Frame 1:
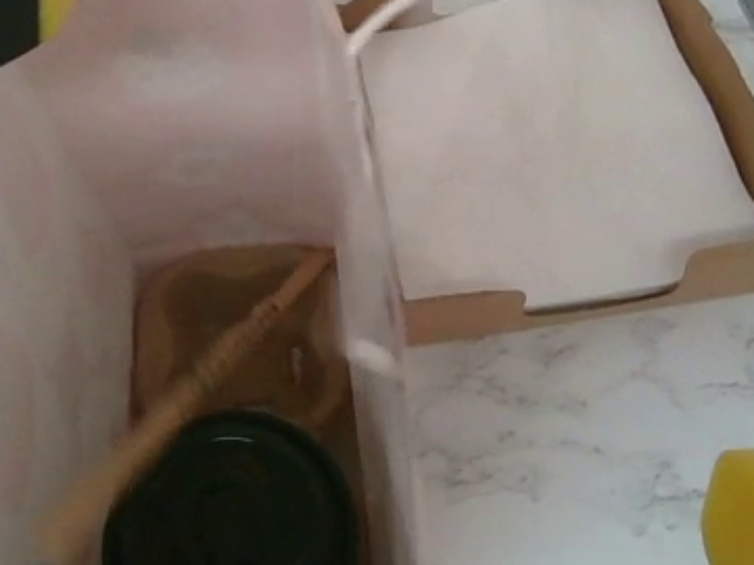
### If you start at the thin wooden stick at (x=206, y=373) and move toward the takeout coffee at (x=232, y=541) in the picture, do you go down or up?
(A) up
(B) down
B

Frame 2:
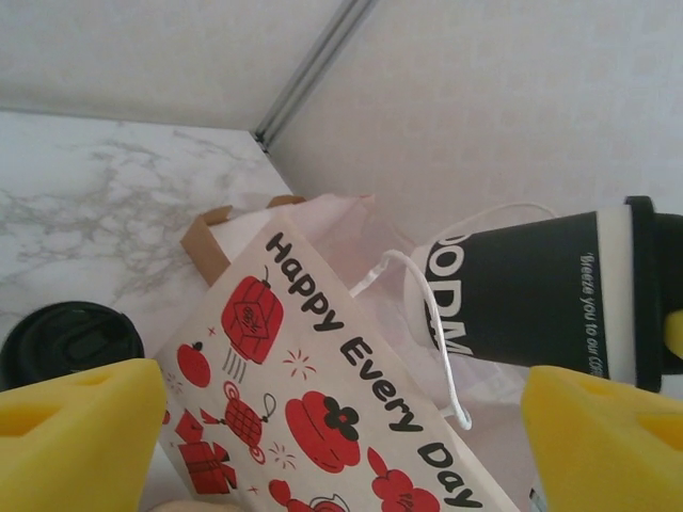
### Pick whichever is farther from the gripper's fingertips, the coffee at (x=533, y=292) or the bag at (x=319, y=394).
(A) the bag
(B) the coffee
A

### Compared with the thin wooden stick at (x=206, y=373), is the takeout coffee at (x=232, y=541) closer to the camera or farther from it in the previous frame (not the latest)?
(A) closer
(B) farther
A

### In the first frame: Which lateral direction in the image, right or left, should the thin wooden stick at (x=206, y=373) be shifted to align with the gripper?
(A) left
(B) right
B

